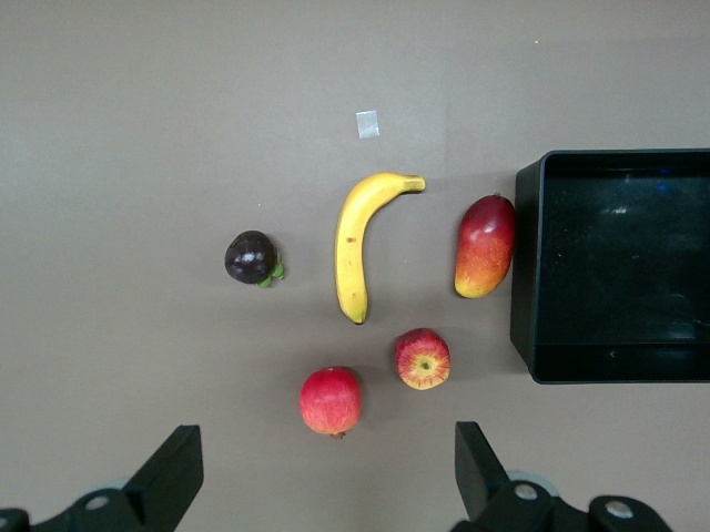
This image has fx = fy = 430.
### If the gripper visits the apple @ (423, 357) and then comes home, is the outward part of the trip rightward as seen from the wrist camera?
yes

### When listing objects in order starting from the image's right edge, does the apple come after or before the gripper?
before

